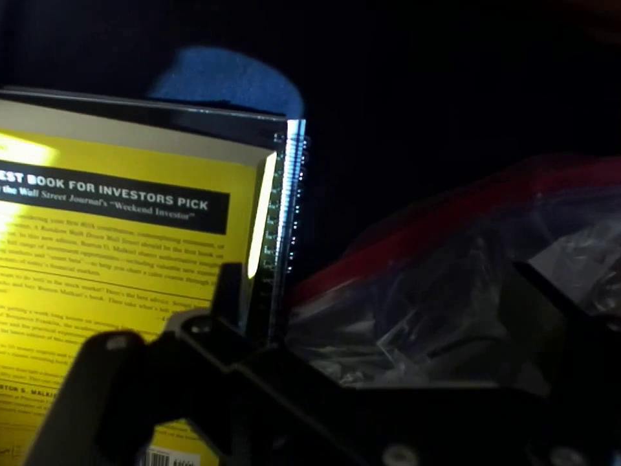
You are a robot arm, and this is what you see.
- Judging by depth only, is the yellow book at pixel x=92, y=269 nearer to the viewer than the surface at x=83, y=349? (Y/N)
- N
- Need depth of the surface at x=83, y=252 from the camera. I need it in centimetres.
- 21.5 centimetres
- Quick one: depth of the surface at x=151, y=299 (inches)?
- 8.8 inches
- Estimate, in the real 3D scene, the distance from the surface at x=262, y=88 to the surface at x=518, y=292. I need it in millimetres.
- 149 millimetres
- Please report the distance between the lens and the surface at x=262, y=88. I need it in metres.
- 0.232 metres
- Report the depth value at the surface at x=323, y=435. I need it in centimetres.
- 7.4 centimetres
